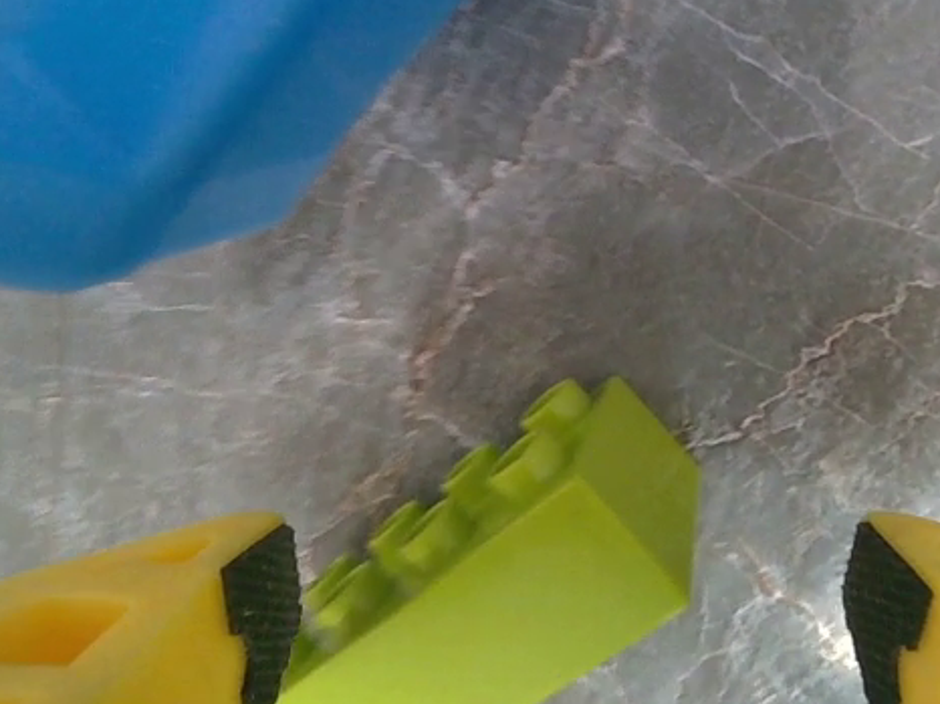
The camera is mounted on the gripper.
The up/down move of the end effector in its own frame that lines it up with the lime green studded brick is 0.2 cm down.
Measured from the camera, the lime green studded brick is 9.0 cm away.
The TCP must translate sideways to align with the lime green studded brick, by 0.9 cm to the left.
